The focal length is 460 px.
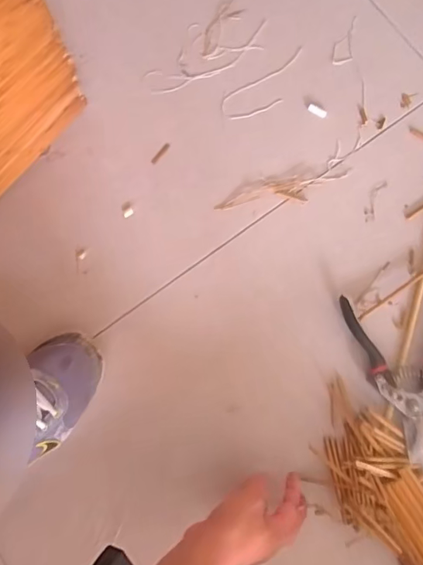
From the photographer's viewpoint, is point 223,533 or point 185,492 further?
point 185,492

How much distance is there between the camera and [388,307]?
1.869 ft

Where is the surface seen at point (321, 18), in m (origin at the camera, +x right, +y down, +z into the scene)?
(0.160, -0.385, 0.629)

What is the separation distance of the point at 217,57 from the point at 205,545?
1.912ft

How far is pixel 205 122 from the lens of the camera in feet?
2.02

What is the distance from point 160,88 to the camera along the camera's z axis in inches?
24.48

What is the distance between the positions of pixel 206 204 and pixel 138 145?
0.12 metres

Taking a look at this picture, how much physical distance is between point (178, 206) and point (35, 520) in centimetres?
38.8

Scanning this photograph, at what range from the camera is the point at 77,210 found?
60.3 centimetres

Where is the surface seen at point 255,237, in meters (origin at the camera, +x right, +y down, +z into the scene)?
(0.058, -0.061, 0.594)

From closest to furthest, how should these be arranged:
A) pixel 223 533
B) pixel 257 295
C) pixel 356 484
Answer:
pixel 223 533 → pixel 356 484 → pixel 257 295

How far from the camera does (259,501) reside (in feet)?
1.51

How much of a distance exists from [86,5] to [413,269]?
58.9 centimetres

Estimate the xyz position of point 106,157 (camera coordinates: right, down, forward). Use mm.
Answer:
(-140, -169, 608)

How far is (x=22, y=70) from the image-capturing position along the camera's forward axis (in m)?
0.47

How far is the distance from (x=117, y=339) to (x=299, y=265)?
0.801ft

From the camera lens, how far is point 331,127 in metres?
0.61

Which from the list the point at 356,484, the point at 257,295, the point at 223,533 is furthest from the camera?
the point at 257,295

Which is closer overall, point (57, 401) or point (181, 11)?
point (57, 401)

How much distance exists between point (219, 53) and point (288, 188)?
22.2 centimetres

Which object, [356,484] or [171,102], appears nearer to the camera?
[356,484]

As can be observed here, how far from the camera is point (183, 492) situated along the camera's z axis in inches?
21.63

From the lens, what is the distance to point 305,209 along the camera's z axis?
1.951 ft
